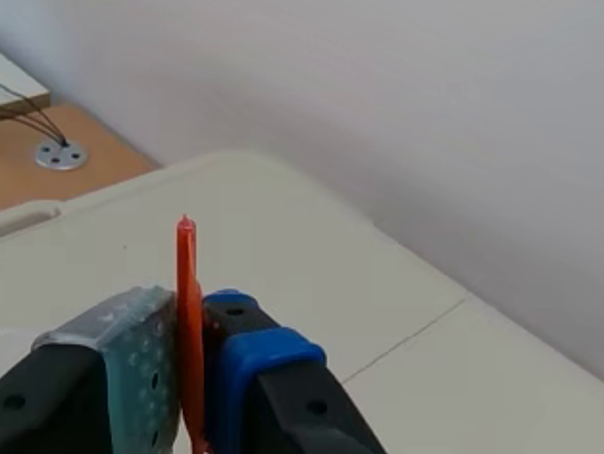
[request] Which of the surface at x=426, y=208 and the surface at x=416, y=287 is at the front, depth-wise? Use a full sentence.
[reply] Between the surface at x=426, y=208 and the surface at x=416, y=287, the one more in the foreground is the surface at x=416, y=287.
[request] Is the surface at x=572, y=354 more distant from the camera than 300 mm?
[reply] yes
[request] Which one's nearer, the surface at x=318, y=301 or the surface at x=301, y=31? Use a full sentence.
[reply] Of the surface at x=318, y=301 and the surface at x=301, y=31, the shallower in depth is the surface at x=318, y=301.
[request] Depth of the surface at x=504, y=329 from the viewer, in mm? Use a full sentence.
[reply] The distance between the lens and the surface at x=504, y=329 is 609 mm.
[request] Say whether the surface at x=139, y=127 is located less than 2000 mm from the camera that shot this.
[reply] yes
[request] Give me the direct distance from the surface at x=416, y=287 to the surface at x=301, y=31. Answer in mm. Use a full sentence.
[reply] The distance of the surface at x=416, y=287 from the surface at x=301, y=31 is about 346 mm.
